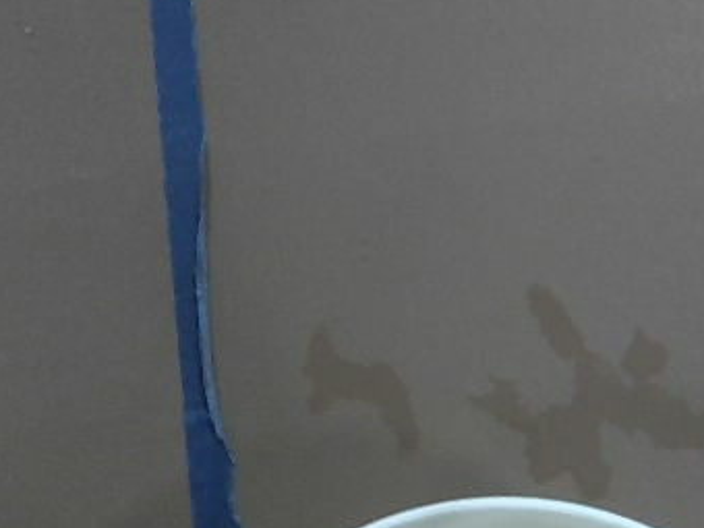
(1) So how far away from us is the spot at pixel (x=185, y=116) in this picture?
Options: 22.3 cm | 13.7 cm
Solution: 22.3 cm
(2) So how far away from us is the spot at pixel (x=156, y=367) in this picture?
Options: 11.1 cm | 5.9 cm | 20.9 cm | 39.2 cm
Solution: 20.9 cm
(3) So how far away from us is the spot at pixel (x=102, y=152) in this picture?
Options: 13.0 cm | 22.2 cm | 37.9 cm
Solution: 22.2 cm
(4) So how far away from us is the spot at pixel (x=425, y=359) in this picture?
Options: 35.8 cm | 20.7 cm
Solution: 20.7 cm
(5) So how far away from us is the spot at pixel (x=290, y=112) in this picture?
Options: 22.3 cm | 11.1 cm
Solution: 22.3 cm
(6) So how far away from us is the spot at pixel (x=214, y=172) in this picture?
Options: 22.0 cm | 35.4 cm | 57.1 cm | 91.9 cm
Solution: 22.0 cm
